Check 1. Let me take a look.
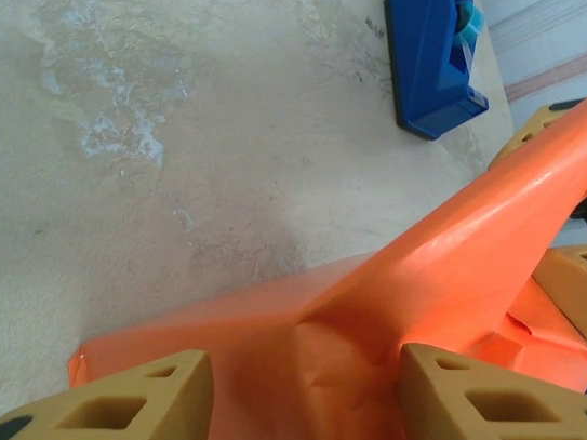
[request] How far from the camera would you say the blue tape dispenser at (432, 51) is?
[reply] 37.8 cm
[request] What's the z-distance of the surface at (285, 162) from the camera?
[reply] 29.1 cm
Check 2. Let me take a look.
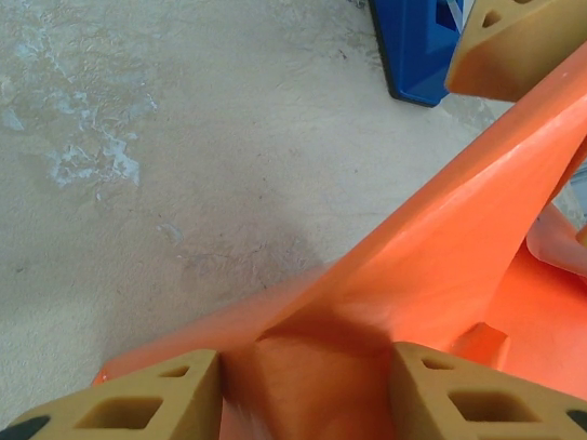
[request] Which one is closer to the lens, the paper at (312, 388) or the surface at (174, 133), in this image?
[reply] the paper at (312, 388)
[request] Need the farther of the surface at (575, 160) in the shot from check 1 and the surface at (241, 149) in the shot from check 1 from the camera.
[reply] the surface at (241, 149) in the shot from check 1
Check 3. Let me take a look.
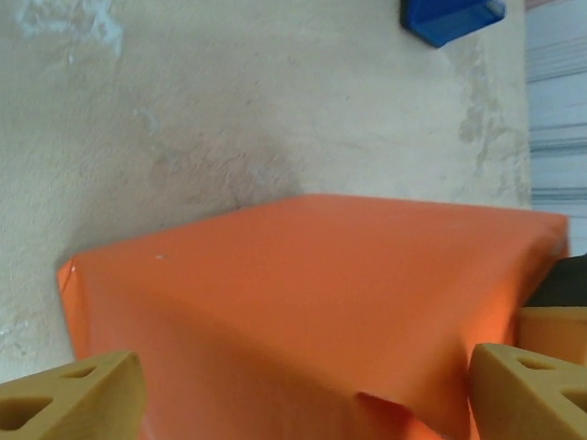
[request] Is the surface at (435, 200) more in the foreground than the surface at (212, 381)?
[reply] no
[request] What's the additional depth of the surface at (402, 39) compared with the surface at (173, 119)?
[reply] 14.0 cm
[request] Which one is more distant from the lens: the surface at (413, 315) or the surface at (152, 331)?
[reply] the surface at (152, 331)
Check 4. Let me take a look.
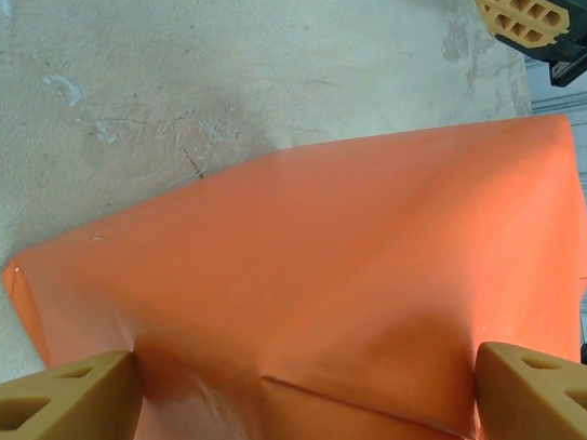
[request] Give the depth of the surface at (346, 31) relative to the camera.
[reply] 29.6 cm
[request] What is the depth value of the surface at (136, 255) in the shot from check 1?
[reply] 20.9 cm
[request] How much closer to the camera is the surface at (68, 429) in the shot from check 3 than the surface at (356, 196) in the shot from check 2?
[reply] 25.0 cm
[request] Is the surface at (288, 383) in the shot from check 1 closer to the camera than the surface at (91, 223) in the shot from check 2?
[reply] yes
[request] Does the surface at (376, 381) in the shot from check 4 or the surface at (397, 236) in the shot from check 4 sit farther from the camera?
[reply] the surface at (397, 236) in the shot from check 4
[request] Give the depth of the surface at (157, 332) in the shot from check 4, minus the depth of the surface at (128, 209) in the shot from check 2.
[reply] -13.5 cm
